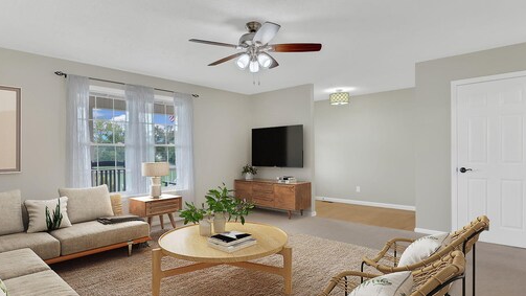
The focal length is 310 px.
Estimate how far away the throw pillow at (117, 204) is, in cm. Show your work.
Edge pixels: (115, 192), (117, 215)
Real span ≈ 31.6 cm
Apparent span = √((117 − 115)² + (215 − 192)²) = 23 px
Depth = focal length × real span / apparent span = 310 × 31.6 / 23 = 425.9 cm
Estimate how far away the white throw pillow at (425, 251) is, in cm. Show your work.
Edge pixels: (398, 261), (449, 235)
Real span ≈ 38.6 cm
Apparent span = √((449 − 398)² + (261 − 235)²) = 57 px
Depth = focal length × real span / apparent span = 310 × 38.6 / 57 = 209.9 cm
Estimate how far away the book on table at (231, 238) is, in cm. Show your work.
Edge pixels: (208, 240), (252, 237)
Real span ≈ 38.2 cm
Apparent span = √((252 − 208)² + (240 − 237)²) = 44 px
Depth = focal length × real span / apparent span = 310 × 38.2 / 44 = 269.1 cm
